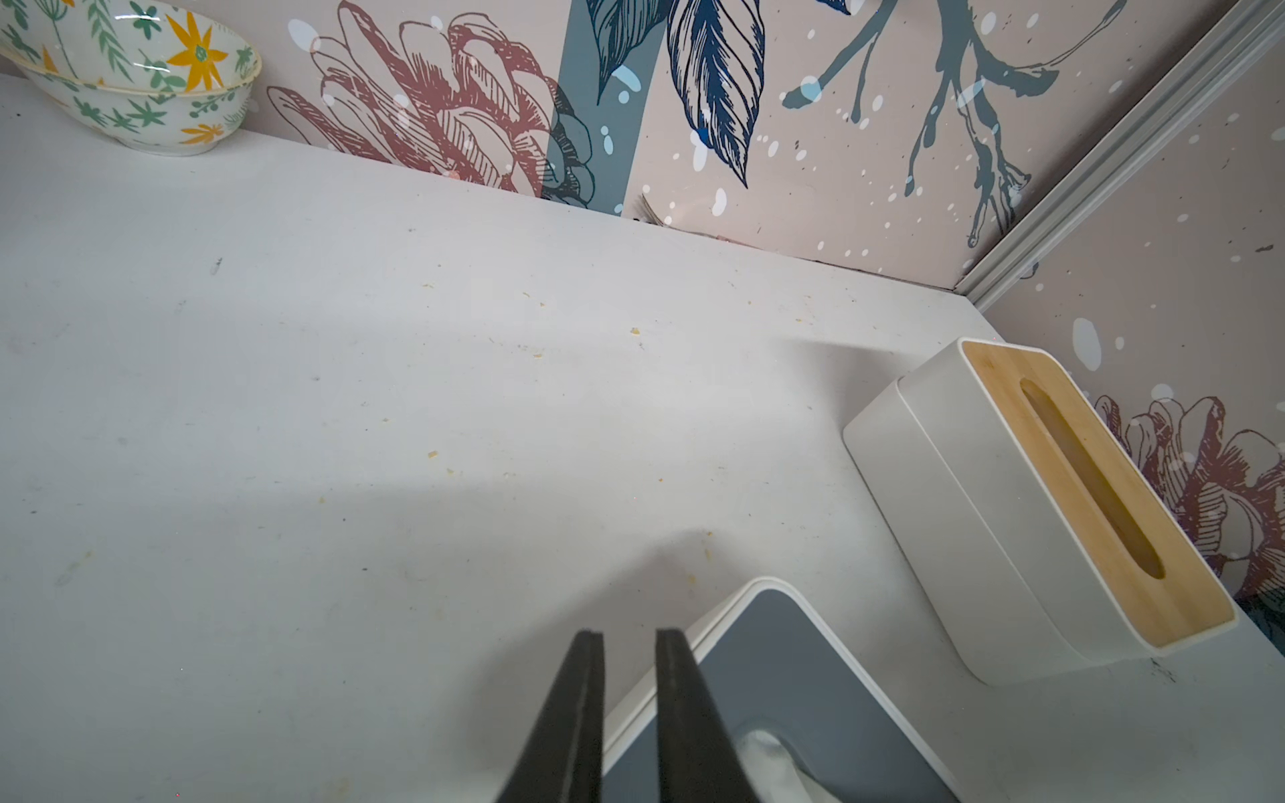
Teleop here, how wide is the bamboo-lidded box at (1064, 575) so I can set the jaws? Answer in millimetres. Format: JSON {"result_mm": 150}
